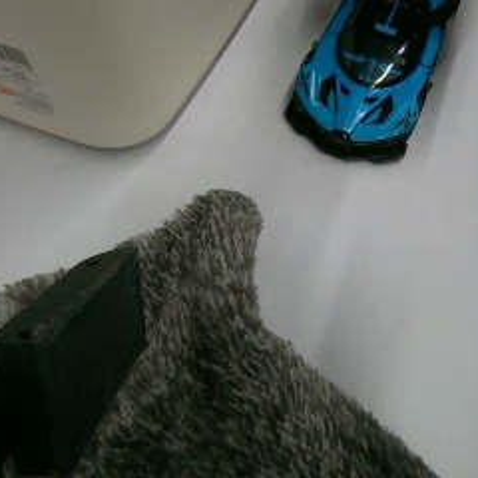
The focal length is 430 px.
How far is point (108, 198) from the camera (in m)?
0.204
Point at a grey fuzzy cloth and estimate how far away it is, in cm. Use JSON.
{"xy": [228, 411], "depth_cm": 10.0}
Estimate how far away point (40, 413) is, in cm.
6.0
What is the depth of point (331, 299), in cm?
19.1
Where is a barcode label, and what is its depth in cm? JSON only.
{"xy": [12, 54], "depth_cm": 15.5}
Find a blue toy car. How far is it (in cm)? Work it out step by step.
Location: (363, 84)
Edge pixels: (314, 50), (429, 89)
Size in pixels = √((429 − 314)² + (89 − 50)²) = 121 px
Real size ≈ 6.4 cm
Depth = focal length × real size / size in pixels = 430 × 6.4 / 121 = 22.7 cm
